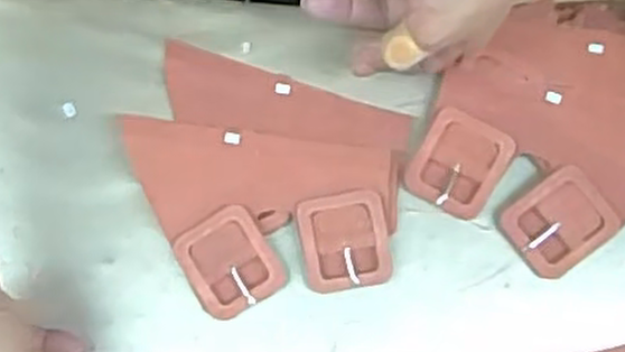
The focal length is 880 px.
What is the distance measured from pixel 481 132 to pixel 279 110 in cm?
11.1

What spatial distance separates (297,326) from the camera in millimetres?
477

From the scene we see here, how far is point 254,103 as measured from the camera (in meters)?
0.49

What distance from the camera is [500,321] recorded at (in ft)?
1.58

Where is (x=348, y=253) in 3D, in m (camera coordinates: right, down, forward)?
(0.019, 0.042, 0.474)

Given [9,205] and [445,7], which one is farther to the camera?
[9,205]

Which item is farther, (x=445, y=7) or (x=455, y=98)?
(x=455, y=98)

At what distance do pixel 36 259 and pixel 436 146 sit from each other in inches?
9.02

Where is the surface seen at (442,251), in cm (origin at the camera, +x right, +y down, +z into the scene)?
(7.2, 4.2, 49.0)

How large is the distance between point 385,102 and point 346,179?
0.202 feet

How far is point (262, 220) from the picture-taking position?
483 millimetres

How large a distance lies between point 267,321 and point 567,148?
0.19 metres

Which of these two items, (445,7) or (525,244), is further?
(525,244)

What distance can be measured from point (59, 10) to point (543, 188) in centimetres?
29.0

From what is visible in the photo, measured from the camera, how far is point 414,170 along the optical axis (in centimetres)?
49.0

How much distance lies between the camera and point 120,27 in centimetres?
51.1

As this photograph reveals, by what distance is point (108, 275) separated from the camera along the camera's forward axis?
479mm

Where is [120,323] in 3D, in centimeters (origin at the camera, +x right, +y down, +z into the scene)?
(-10.4, 8.0, 47.2)

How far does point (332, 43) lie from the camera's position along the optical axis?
51.7 centimetres

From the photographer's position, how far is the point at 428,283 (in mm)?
487

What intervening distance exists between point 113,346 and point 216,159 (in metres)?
0.12
